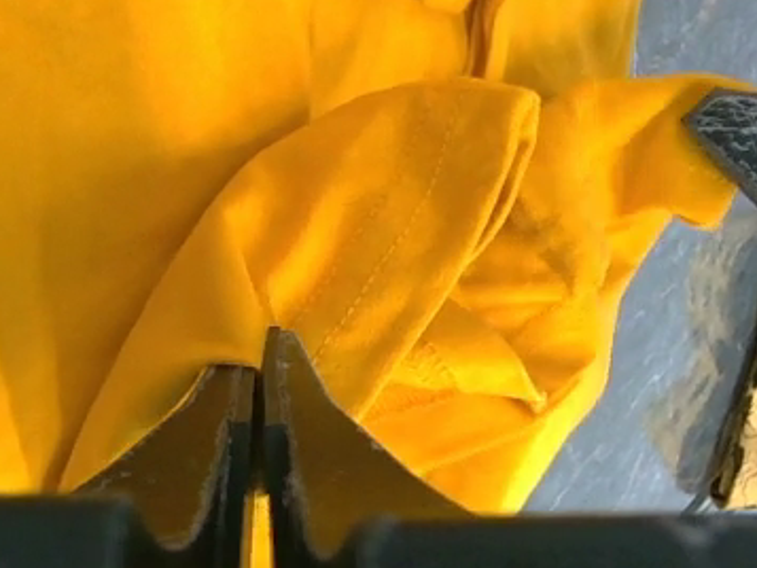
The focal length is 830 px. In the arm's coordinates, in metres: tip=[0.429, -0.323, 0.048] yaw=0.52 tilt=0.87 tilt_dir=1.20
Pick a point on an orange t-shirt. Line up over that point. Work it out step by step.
Orange t-shirt: pixel (68, 49)
Spot straight below the gripper: (164, 296)
Error right in the picture ≈ -0.018 m
Error up in the picture ≈ 0.052 m
Picture right, in the arm's axes = (cos(yaw), sin(yaw)) = (cos(0.52), sin(0.52)) = (0.868, 0.497)
Picture up, in the arm's axes = (-sin(yaw), cos(yaw)) = (-0.497, 0.868)
Move = error right × picture right + error up × picture up = -0.018 × (0.868, 0.497) + 0.052 × (-0.497, 0.868) = (-0.041, 0.036) m
Goal = tip + move = (0.429, -0.323) + (-0.041, 0.036) = (0.388, -0.287) m
Distance to move = √((-0.041)² + 0.036²) = 0.055 m
Lined up already (within 0.02 m)? 0.055 ≥ 0.02, so no
